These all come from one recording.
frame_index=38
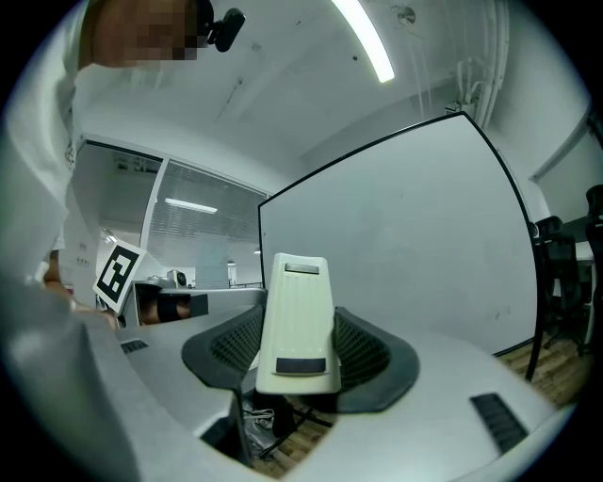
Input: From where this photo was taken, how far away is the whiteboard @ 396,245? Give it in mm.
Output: Approx. 429mm.
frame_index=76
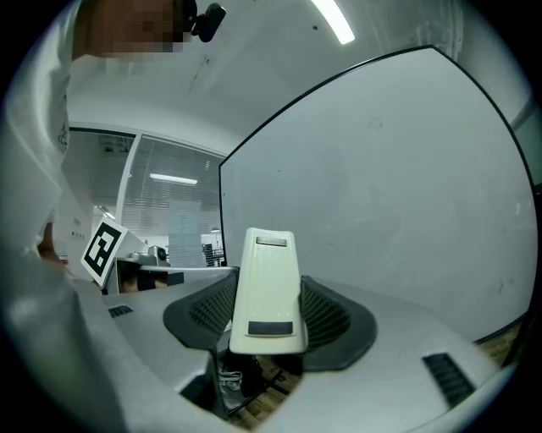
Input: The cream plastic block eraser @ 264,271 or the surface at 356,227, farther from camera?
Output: The surface at 356,227.
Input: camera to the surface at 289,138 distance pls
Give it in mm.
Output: Approx. 417mm.
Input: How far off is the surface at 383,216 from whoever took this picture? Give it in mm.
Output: Approx. 235mm.
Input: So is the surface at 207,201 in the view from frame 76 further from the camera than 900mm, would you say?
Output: Yes.
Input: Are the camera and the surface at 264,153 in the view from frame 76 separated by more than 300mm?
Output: Yes.
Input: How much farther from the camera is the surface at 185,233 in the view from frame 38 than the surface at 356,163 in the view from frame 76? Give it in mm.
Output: 763mm.
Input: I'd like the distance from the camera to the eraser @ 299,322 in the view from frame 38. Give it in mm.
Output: Approx. 90mm.
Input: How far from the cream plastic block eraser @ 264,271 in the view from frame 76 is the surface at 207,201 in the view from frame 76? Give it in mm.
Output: Approx. 1417mm.
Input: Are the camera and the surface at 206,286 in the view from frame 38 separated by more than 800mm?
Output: Yes.
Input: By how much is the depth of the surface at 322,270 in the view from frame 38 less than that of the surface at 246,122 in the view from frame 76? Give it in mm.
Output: 1974mm.
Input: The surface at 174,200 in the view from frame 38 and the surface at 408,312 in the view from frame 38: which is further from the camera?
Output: The surface at 174,200 in the view from frame 38.
